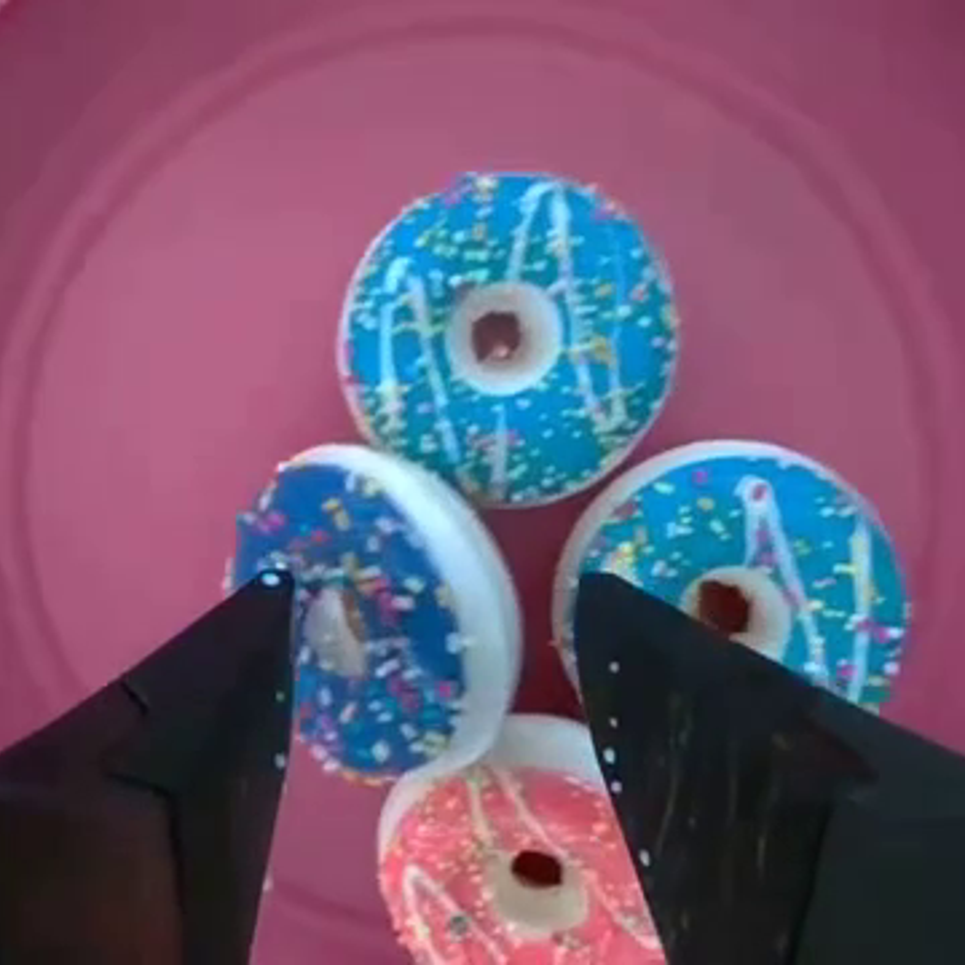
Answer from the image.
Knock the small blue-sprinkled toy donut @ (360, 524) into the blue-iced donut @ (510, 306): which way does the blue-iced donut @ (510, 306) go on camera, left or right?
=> right
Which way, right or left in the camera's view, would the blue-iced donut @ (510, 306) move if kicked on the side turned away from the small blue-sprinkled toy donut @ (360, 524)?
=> left
